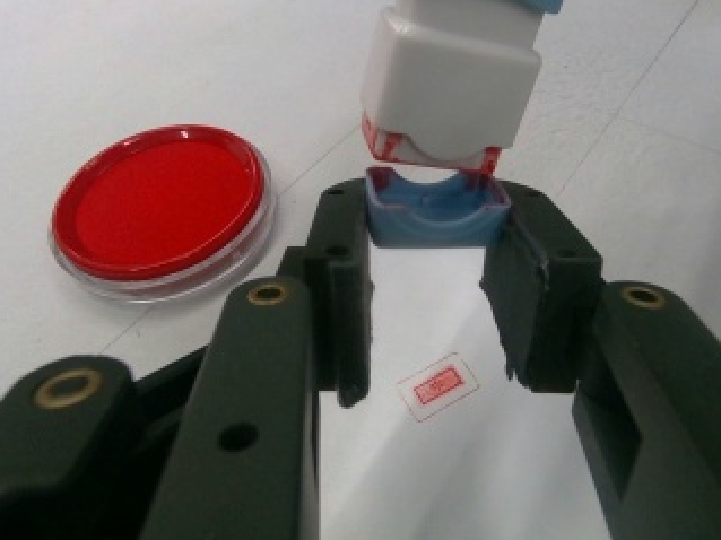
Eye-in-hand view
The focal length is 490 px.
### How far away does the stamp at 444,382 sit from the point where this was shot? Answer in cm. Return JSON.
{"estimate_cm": 14.6}

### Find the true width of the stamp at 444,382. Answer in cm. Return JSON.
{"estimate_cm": 1.3}

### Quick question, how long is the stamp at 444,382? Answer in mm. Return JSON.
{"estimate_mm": 21}

